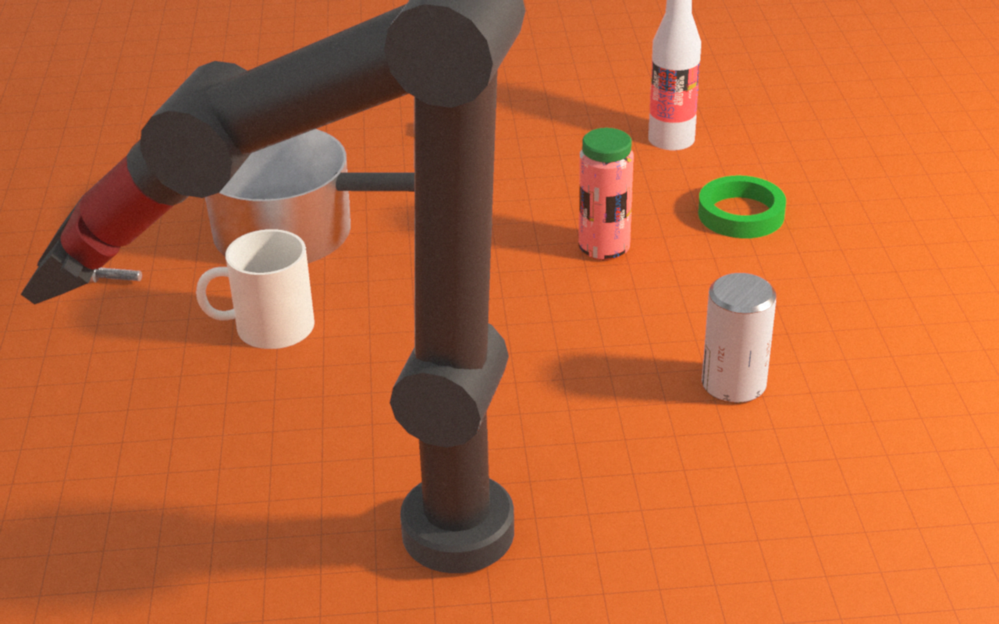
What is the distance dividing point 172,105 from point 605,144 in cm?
61.4

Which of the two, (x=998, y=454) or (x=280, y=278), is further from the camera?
(x=280, y=278)

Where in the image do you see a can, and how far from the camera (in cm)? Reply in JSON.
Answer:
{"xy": [738, 337], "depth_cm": 147.4}

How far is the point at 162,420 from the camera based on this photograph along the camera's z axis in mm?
1526

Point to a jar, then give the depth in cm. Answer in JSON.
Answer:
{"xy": [605, 193], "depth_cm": 167.6}

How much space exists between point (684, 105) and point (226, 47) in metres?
0.71

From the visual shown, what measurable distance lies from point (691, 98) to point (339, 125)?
0.47m

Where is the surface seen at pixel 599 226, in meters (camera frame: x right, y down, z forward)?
(0.114, -0.097, 1.703)

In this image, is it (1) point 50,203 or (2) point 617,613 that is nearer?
(2) point 617,613

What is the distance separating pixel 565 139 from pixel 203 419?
0.67m

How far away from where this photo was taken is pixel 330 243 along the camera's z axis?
1752mm

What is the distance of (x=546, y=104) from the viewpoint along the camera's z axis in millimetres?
2034

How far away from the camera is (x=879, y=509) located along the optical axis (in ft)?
4.60

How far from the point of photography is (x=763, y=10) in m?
2.25

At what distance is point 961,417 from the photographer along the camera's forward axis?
4.937 ft

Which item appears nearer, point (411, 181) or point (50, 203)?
point (411, 181)

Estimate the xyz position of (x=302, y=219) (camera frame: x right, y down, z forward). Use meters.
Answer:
(-0.224, -0.105, 1.705)

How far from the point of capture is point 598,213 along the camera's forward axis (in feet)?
5.55

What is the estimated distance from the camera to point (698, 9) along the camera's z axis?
88.91 inches
